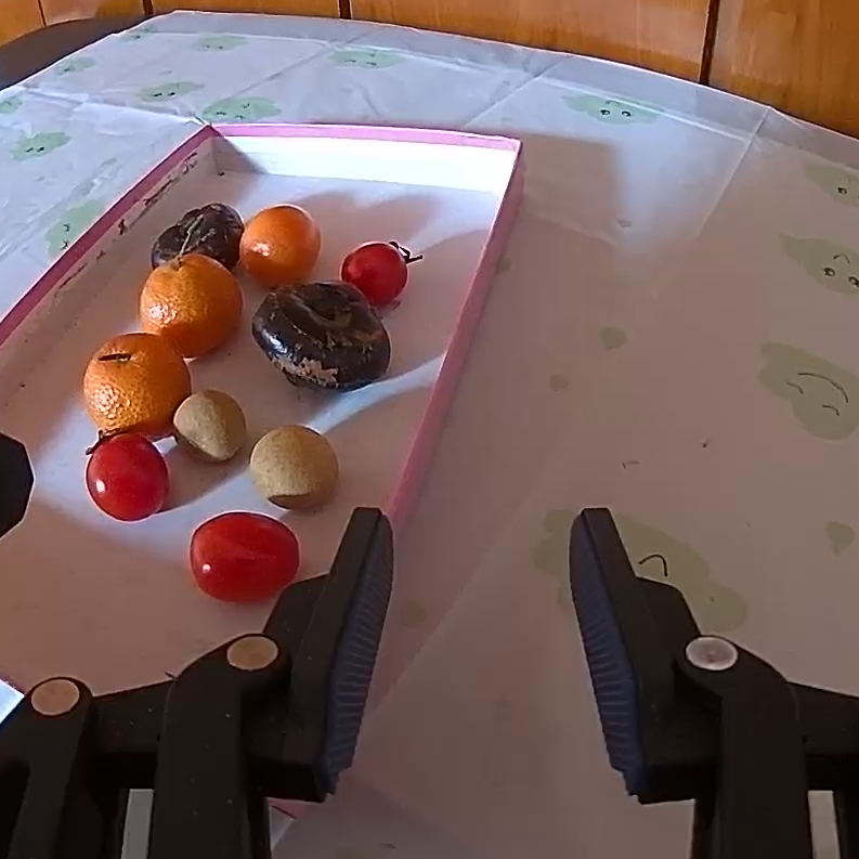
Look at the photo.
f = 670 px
If the photo were rotated a quarter turn counterclockwise, would the pink-rimmed tray at (88, 597) end up nearer the top or bottom?
Answer: Bottom
Before grasping, the arm should get the small tan round fruit at (291, 465) into the image centre. Should the camera yaw left or right?
Answer: Left
